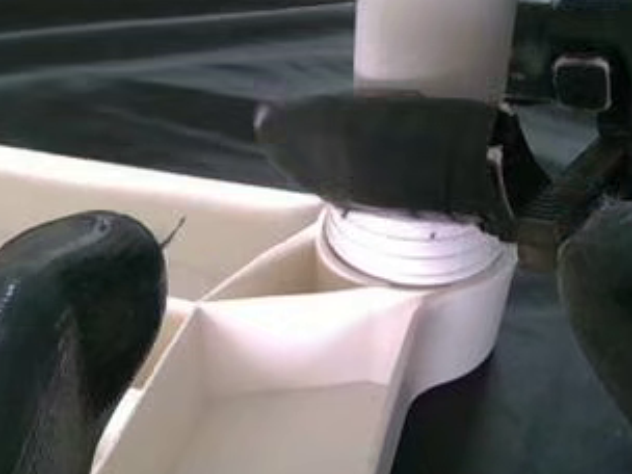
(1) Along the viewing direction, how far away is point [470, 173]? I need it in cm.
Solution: 17.8 cm.
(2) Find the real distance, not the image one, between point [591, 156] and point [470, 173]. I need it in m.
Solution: 0.025 m.
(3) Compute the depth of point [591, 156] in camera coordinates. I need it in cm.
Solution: 17.6 cm.
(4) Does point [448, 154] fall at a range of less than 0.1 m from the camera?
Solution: Nope.
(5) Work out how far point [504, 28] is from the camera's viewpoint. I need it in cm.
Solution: 19.5 cm.
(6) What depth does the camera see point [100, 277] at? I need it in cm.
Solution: 8.2 cm.
